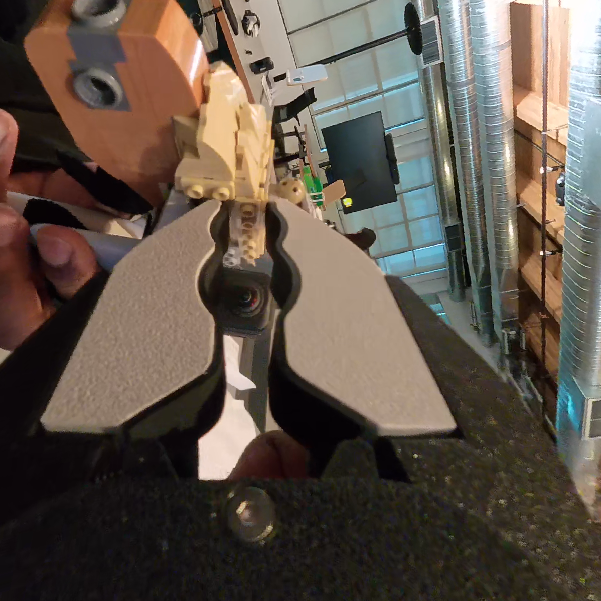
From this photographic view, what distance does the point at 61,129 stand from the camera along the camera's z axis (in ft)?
0.761

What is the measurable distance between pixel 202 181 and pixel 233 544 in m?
0.092

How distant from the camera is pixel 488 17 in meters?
3.961

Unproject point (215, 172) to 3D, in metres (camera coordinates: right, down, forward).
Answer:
(-0.026, -0.039, 0.113)

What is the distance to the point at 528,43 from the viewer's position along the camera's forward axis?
13.830 feet

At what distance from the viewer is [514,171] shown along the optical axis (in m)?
5.058

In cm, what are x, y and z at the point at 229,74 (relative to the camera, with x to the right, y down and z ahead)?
(-2.2, -6.9, 11.1)

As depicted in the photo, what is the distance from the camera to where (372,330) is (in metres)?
0.085

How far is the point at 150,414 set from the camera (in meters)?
0.066

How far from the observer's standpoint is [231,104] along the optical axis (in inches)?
4.36

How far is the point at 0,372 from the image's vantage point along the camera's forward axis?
0.221ft

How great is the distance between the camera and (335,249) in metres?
0.105

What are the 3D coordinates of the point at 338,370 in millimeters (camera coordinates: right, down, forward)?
(6, 11, 77)

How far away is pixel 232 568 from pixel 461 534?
28 mm
